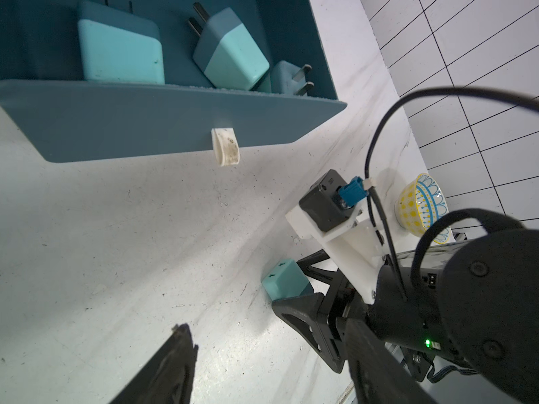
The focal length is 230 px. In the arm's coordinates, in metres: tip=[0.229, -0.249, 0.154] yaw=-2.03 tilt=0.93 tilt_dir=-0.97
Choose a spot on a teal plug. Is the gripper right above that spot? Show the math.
Teal plug: pixel (228, 56)
Spot straight below the gripper: (181, 304)
Offset right in the image ≈ 0.004 m
Offset up in the image ≈ 0.206 m
Image right, in the arm's axes = (cos(yaw), sin(yaw)) = (cos(-2.03), sin(-2.03)) = (-0.443, -0.896)
Image up, in the arm's axes = (-sin(yaw), cos(yaw)) = (0.896, -0.443)
Move = offset right × image right + offset up × image up = 0.004 × (-0.443, -0.896) + 0.206 × (0.896, -0.443) = (0.183, -0.095) m
Goal = tip + move = (0.229, -0.249) + (0.183, -0.095) = (0.412, -0.344) m
Length of the move = √(0.183² + (-0.095)²) = 0.206 m
Lined up (within 0.02 m)? 0.206 ≥ 0.02, so no
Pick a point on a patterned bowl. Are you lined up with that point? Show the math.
Patterned bowl: pixel (415, 215)
Spot straight below the gripper: (181, 304)
Offset right in the image ≈ 0.360 m
Offset up in the image ≈ 0.116 m
Image right, in the arm's axes = (cos(yaw), sin(yaw)) = (cos(-2.03), sin(-2.03)) = (-0.443, -0.896)
Image up, in the arm's axes = (-sin(yaw), cos(yaw)) = (0.896, -0.443)
Move = offset right × image right + offset up × image up = 0.360 × (-0.443, -0.896) + 0.116 × (0.896, -0.443) = (-0.056, -0.374) m
Goal = tip + move = (0.229, -0.249) + (-0.056, -0.374) = (0.173, -0.623) m
Length of the move = √((-0.056)² + (-0.374)²) = 0.378 m
Lined up (within 0.02 m)? 0.378 ≥ 0.02, so no
